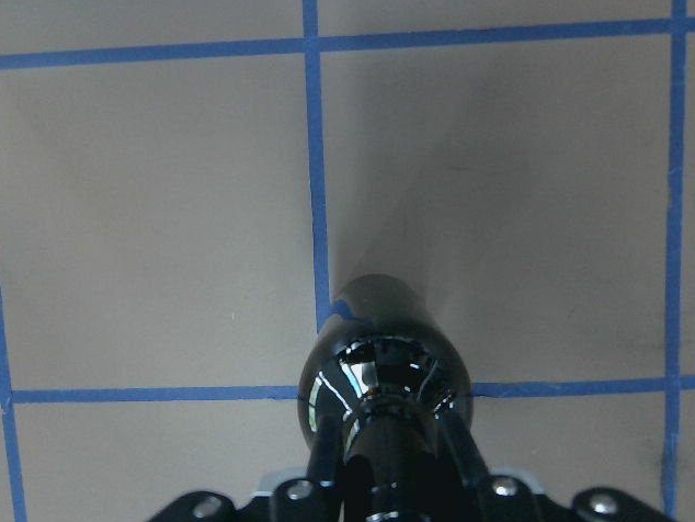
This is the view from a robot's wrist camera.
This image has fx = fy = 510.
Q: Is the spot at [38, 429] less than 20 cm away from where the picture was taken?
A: No.
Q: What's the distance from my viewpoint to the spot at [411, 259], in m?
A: 0.351
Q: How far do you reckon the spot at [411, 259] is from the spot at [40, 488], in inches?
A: 12.9
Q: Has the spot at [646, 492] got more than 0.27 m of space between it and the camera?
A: Yes.
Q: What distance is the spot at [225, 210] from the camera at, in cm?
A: 35.4
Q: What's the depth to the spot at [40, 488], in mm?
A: 382
